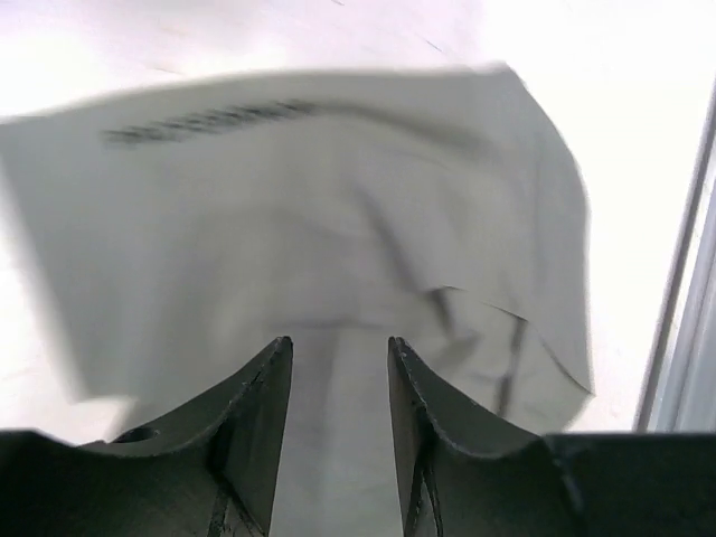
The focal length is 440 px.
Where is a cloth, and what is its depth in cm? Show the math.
Pixel: (337, 212)
Endpoints: (58, 314), (584, 297)
Size in pixels = sqrt((584 - 58)^2 + (314 - 297)^2) = 526 px
Real size ≈ 24.9 cm
Distance from the camera = focal length * real size / size in pixels = 440 * 24.9 / 526 = 20.8 cm
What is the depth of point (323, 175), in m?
0.199
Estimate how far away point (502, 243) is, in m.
0.217
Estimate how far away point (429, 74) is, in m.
0.205
